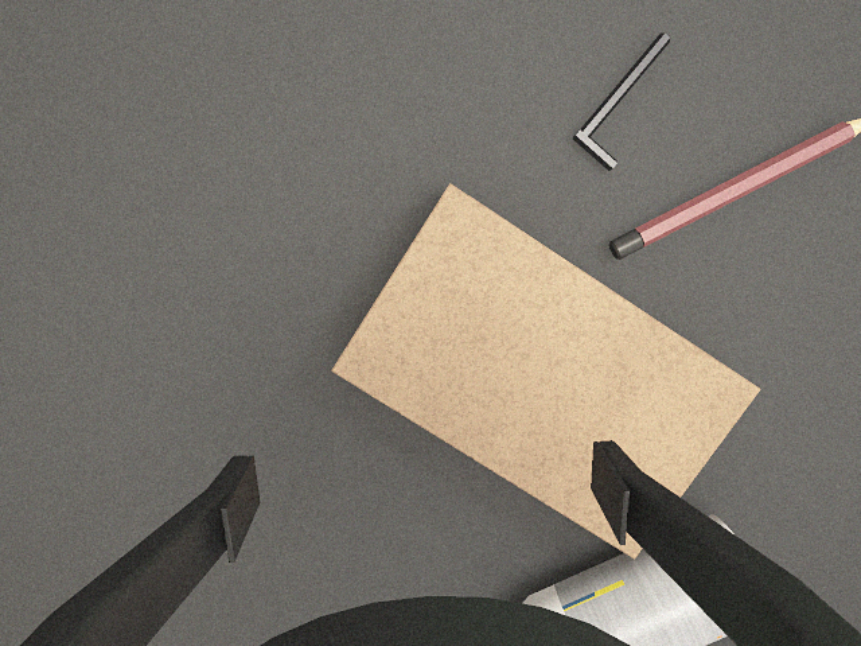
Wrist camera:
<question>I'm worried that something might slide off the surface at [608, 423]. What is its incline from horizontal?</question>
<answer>0 deg</answer>
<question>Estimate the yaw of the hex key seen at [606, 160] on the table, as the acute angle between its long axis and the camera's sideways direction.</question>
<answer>50 deg</answer>
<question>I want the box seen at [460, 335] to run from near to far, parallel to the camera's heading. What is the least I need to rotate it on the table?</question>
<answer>56 deg</answer>
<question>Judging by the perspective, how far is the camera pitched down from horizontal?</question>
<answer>82 deg</answer>
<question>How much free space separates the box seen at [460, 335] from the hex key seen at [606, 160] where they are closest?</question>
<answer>52 millimeters</answer>
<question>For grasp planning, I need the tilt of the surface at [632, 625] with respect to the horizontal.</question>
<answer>26 deg</answer>
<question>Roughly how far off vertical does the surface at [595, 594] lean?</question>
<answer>21 deg</answer>
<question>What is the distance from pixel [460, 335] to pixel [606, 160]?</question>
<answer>116 millimeters</answer>
